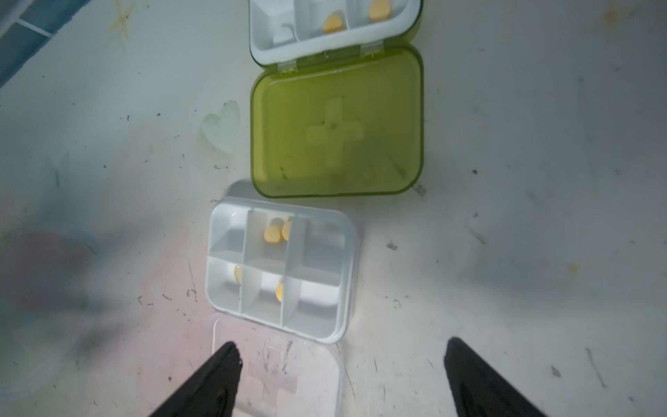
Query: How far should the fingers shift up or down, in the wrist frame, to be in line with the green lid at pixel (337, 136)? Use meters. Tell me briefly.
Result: Approximately 0.065 m up.
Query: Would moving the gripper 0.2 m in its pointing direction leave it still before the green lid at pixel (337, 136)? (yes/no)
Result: no
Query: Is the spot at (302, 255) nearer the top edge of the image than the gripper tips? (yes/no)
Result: Yes.
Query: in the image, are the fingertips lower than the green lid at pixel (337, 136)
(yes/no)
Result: Yes.
